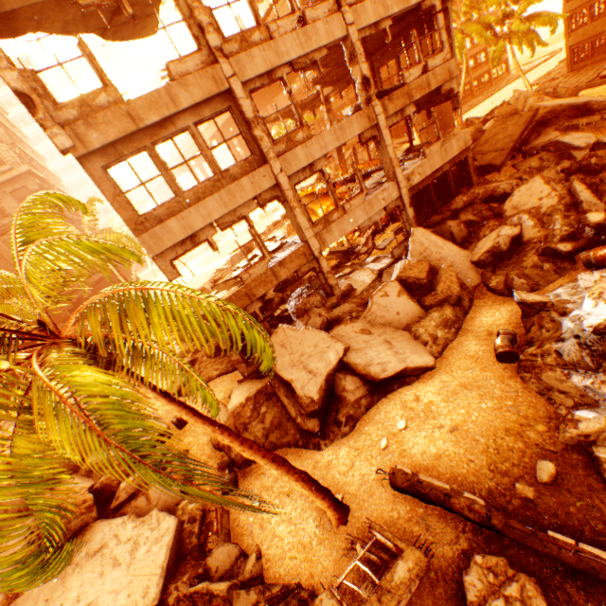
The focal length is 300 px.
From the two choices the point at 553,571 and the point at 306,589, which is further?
the point at 306,589

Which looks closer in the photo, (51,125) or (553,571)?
(553,571)

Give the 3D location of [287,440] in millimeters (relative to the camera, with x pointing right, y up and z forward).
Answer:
(-491, -4334, 9531)

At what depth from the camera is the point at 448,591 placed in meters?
5.43

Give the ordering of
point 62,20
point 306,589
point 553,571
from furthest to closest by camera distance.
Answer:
point 62,20 > point 306,589 > point 553,571

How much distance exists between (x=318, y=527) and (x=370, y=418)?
117 inches

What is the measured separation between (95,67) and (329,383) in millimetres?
10604

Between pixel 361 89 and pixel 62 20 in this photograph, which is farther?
pixel 361 89

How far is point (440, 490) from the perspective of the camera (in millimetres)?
5684

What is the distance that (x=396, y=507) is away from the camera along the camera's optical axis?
6.69 metres

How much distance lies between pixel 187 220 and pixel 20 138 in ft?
130

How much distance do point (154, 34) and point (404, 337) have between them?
46.5 ft

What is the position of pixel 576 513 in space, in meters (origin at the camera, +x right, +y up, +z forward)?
(4.89, -3.77, 5.42)

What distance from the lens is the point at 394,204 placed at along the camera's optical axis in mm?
13258

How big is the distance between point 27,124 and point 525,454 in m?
85.3

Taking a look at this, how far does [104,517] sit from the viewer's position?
9.39 metres

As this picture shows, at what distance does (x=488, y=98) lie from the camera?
139 feet

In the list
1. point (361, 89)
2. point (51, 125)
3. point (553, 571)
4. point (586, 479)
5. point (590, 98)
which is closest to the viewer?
point (553, 571)

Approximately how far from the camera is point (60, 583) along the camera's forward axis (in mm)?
7812

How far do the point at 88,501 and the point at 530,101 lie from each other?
3161cm

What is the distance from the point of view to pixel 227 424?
10781 millimetres

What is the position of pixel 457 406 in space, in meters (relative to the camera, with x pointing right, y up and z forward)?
(3.93, -2.63, 7.68)

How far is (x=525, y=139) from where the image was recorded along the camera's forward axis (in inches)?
690
